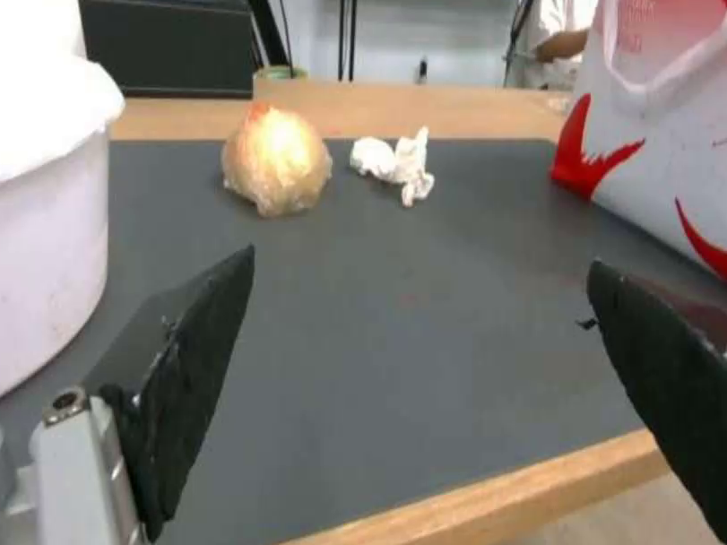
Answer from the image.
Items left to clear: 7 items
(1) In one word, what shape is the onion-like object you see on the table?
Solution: Round
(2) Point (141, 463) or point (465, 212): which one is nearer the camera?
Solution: Point (141, 463).
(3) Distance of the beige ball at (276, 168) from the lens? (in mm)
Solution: 356 millimetres.
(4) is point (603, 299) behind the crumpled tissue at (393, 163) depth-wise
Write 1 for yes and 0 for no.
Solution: 0
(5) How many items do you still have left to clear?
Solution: 7 items
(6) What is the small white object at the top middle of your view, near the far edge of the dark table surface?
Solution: It is a crumpled piece of white tissue.
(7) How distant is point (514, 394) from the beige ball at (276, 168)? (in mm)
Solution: 223 millimetres.
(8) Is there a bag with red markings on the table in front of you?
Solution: Yes, there is.
